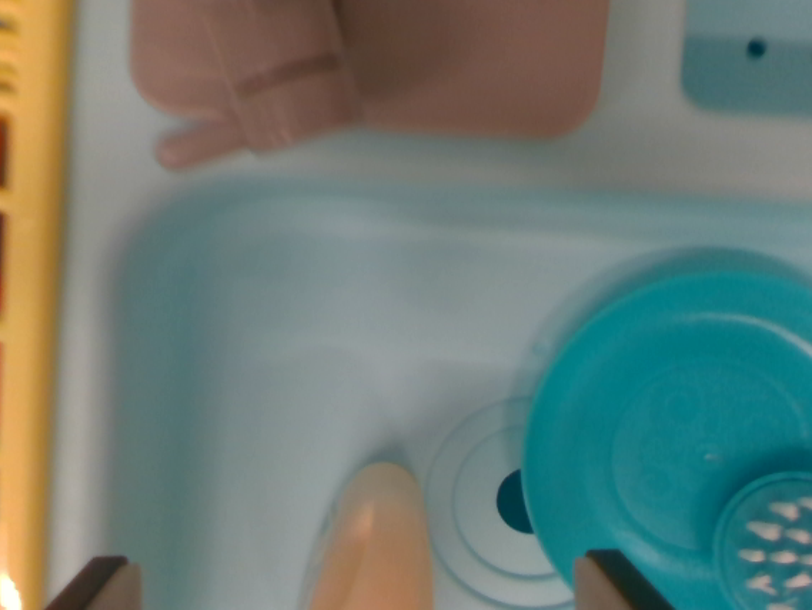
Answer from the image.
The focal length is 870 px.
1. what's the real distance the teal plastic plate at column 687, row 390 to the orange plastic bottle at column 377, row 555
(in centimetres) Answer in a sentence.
The distance from the teal plastic plate at column 687, row 390 to the orange plastic bottle at column 377, row 555 is 9.5 cm.
